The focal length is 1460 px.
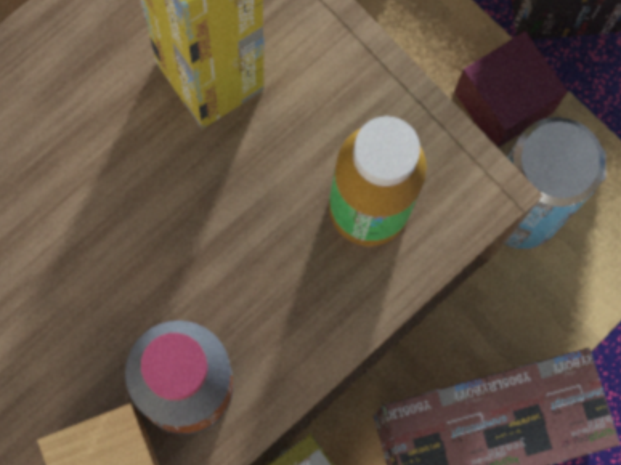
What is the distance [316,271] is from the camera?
0.786m

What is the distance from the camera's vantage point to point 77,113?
80.1 centimetres

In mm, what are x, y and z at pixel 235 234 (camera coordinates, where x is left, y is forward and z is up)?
(41, 789, -1)

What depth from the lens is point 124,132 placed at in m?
0.799

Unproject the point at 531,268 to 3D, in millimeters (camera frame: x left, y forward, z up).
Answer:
(-145, 959, -24)

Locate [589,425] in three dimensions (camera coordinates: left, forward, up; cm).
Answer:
(-16.4, 85.5, -11.3)

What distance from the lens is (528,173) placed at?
0.833 metres

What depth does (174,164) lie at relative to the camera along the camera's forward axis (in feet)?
2.613

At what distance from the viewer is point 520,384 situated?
0.859m

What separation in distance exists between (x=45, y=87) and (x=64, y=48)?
0.024 meters

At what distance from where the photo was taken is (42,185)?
2.598 ft

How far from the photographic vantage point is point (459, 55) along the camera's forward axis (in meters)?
0.987

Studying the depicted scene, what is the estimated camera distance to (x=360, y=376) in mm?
927
